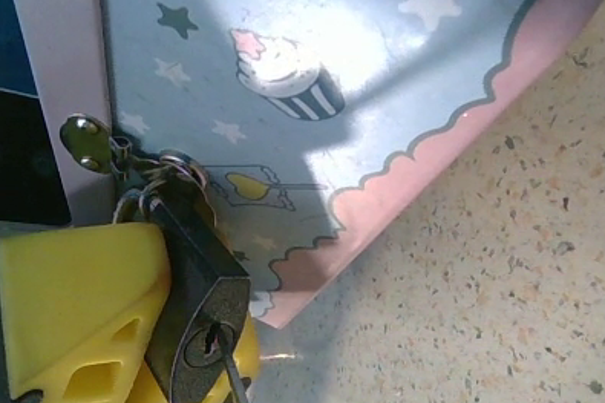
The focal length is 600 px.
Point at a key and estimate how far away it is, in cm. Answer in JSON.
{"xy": [207, 307], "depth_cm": 11.7}
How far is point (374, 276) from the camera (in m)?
0.261
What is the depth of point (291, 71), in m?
0.093
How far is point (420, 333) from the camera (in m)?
0.226
